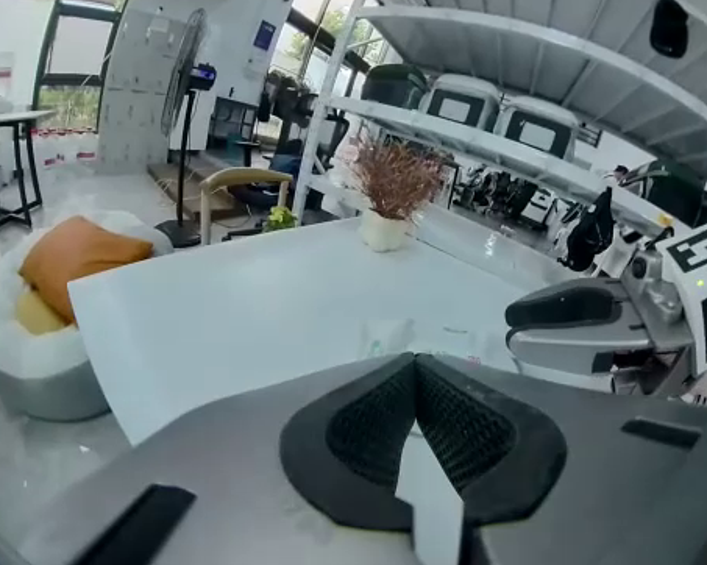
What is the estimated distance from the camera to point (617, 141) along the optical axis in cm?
238.9

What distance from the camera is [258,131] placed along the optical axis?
3.521m

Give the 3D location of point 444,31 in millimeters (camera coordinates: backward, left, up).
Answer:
(-565, -303, 989)

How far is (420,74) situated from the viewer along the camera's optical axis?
74.9 centimetres

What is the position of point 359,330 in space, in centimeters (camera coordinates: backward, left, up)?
(-30.6, -0.7, -6.1)

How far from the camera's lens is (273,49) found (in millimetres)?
2773

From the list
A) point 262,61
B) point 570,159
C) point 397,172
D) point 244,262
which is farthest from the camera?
point 262,61

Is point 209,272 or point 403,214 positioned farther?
point 403,214

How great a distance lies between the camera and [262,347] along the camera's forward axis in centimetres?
25.3

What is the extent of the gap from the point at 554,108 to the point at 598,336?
3.001 feet

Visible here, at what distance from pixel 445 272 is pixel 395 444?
0.464m

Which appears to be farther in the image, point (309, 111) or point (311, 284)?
point (309, 111)

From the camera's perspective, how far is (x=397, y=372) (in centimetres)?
10.1

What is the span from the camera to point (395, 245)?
0.524 metres

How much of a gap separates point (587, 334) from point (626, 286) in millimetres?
73

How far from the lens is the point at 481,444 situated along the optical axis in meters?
0.064

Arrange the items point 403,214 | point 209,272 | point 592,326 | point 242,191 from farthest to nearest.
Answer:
point 242,191 → point 403,214 → point 209,272 → point 592,326

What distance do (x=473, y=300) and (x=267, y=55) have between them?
184.39 inches

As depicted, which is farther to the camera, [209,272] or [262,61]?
[262,61]

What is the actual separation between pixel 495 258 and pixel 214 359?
826 mm

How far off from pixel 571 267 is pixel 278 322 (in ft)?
2.532

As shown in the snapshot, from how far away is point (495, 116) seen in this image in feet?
2.138

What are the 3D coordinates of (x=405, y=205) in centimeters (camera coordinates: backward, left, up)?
(-44.9, -10.1, 15.6)
